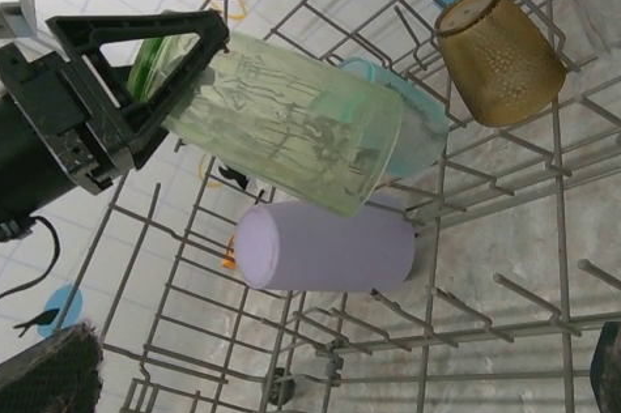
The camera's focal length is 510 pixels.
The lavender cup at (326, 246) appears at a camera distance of 0.372 m.
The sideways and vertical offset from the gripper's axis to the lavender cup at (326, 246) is 0.010 m left and 0.143 m down.
